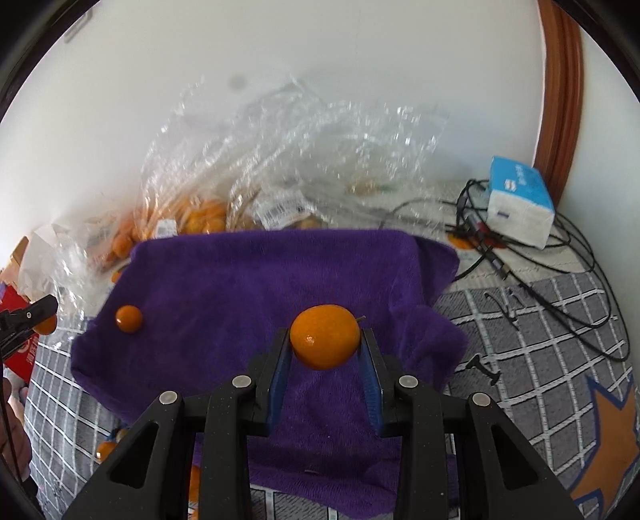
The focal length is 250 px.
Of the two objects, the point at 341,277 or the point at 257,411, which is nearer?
the point at 257,411

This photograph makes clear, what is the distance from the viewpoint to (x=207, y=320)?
0.695ft

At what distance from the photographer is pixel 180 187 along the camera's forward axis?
11.83 inches

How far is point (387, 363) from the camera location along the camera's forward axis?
0.287 ft

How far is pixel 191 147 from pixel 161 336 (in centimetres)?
24.6

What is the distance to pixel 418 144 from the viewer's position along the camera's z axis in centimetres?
24.4

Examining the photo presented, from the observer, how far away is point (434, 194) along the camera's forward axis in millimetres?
273

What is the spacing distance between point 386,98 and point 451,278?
252mm

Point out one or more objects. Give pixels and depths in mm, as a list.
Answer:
- small orange [129, 319]: 196 mm

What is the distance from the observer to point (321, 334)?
10.1 centimetres

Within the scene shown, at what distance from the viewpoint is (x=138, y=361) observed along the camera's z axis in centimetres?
18.5

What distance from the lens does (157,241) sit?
0.857 feet

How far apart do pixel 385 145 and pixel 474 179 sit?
17.4 cm

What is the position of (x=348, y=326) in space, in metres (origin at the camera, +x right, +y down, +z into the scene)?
(0.010, 0.024, 0.107)

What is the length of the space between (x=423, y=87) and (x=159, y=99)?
1.277 feet

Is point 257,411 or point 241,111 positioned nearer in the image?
point 257,411

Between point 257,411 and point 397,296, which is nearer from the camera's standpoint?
point 257,411

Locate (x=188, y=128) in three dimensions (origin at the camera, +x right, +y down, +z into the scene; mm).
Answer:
(-173, -184, 239)
